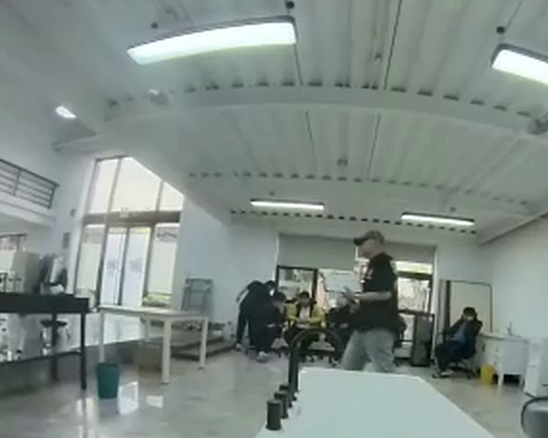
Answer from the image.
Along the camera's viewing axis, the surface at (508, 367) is 315.3 cm out.
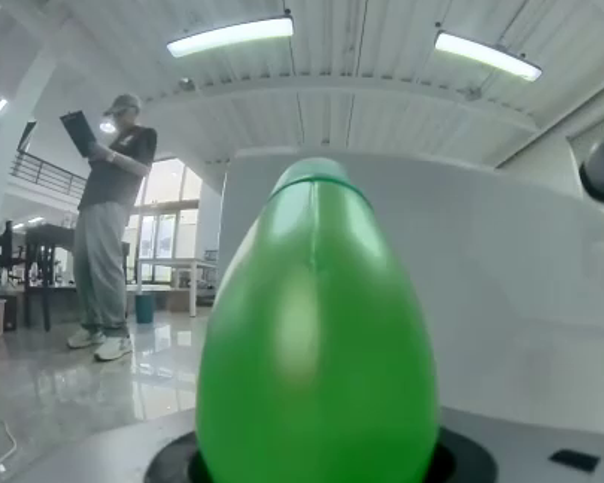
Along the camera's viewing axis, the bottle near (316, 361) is 5.3 cm out.
